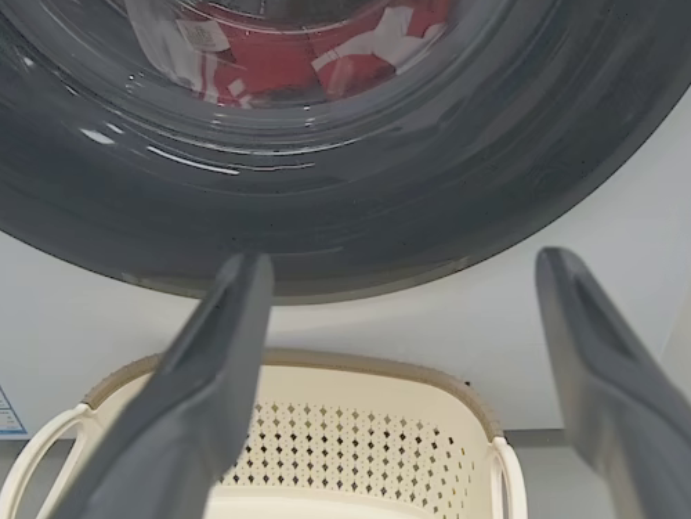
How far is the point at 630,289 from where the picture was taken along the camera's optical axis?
17.30 inches

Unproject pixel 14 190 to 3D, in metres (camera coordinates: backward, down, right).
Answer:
(-0.348, -0.034, -0.164)

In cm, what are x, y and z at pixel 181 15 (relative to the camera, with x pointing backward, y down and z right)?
(-40.3, -14.6, -9.9)

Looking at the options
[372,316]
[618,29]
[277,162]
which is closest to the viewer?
[618,29]

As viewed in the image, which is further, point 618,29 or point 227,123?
point 227,123

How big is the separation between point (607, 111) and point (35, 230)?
0.292 meters

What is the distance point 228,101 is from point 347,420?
0.230 metres

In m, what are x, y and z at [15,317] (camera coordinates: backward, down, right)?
(-0.461, 0.037, -0.210)

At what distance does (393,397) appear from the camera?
462 millimetres

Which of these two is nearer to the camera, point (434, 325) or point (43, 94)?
point (43, 94)

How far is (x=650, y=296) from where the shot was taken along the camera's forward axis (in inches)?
17.46

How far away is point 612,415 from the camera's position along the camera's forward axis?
0.242 feet

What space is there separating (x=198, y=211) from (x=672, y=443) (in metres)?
0.313

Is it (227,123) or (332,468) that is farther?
(332,468)

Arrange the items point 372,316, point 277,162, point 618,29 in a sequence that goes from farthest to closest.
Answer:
point 372,316, point 277,162, point 618,29

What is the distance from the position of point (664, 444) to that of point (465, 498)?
0.419 meters

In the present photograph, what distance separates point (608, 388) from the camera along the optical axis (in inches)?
2.96

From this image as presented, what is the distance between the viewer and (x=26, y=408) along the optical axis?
1.717 feet

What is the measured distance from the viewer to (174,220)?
360 mm

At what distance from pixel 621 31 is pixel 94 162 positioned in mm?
263

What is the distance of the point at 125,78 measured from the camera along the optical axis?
370mm

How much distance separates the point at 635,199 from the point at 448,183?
127 mm

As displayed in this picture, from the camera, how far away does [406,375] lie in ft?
1.484
